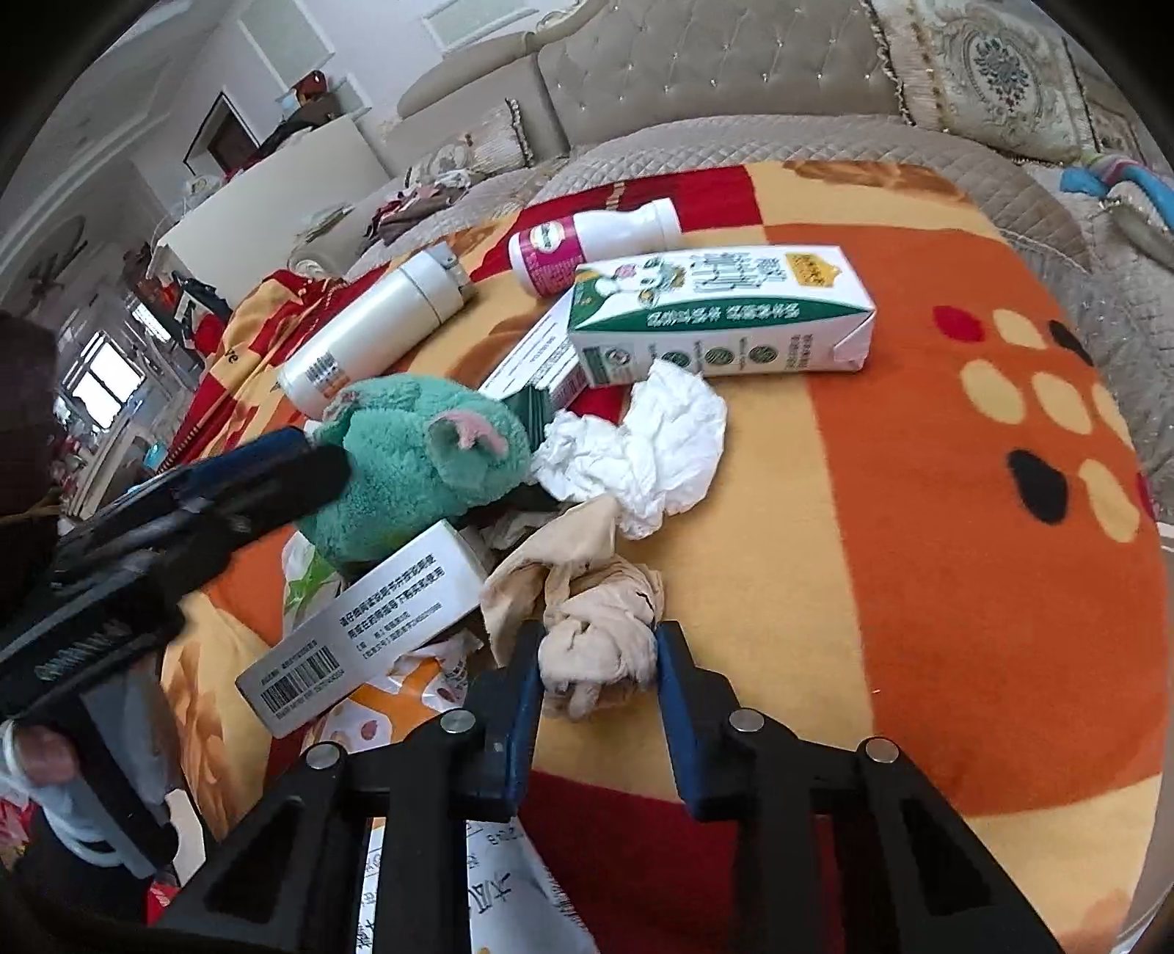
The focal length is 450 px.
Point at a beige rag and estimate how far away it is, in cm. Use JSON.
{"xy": [601, 601], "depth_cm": 12.0}
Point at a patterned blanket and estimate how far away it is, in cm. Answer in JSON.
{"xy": [919, 551], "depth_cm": 12.6}
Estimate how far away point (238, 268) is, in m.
1.166
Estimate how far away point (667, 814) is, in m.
0.116
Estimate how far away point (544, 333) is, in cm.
23.9
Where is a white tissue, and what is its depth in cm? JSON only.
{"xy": [658, 461], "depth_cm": 15.4}
